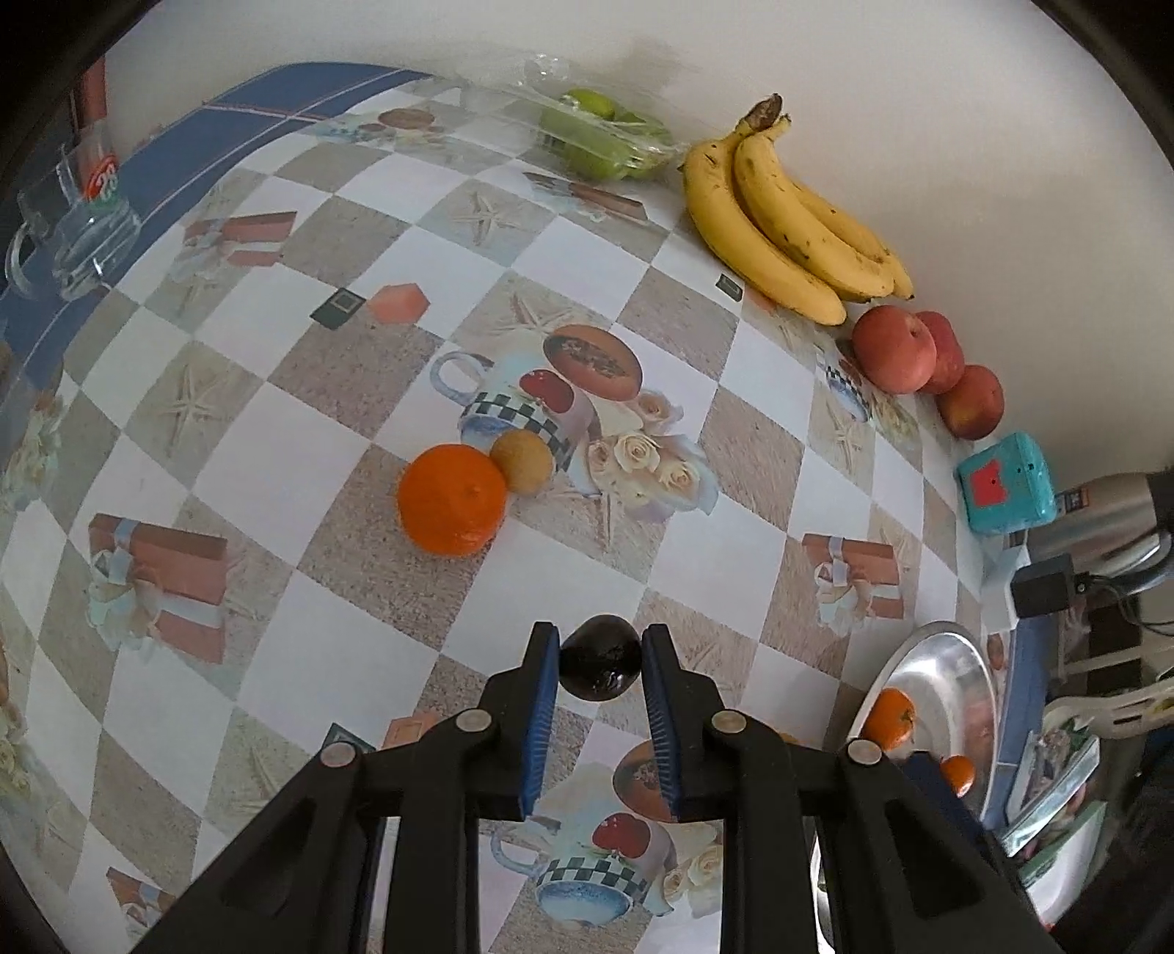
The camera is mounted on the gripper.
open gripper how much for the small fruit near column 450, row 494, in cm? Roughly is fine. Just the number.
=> 4
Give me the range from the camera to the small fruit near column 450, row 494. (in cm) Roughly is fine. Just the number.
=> 14
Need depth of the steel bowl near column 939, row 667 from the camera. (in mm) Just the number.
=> 235
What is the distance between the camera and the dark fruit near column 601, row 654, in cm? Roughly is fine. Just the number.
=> 12
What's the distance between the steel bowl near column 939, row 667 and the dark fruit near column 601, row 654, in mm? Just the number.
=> 276
